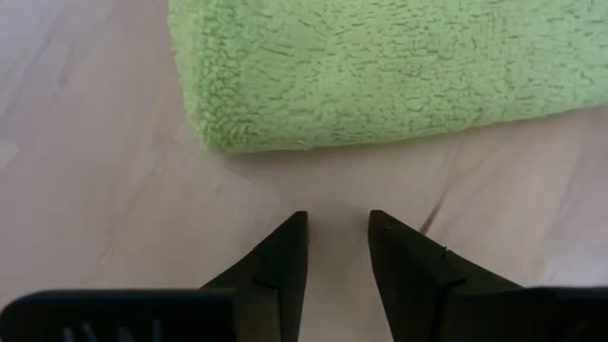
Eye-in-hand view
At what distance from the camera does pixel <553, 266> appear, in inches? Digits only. 4
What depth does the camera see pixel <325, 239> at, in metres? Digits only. 0.11
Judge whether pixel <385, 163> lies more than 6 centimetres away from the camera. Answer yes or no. Yes.
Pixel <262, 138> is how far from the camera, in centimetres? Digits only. 10
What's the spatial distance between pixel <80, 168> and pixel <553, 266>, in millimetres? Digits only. 174
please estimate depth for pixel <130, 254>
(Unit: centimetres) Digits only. 11
